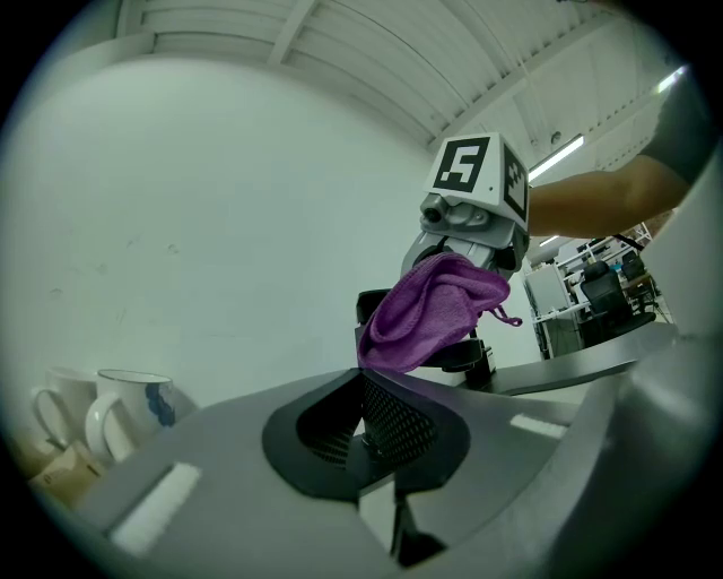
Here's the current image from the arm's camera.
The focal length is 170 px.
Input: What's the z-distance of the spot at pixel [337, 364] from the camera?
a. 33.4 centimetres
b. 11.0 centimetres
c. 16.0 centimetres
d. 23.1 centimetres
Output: d
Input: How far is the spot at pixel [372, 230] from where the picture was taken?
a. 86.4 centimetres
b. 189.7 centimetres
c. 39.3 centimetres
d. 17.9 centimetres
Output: c
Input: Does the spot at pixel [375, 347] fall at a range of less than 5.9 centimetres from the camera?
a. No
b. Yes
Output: a
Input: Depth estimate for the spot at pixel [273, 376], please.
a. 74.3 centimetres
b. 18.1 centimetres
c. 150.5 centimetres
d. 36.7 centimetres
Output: b
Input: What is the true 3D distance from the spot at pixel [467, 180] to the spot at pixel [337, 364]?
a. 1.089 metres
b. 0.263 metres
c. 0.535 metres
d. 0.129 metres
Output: b
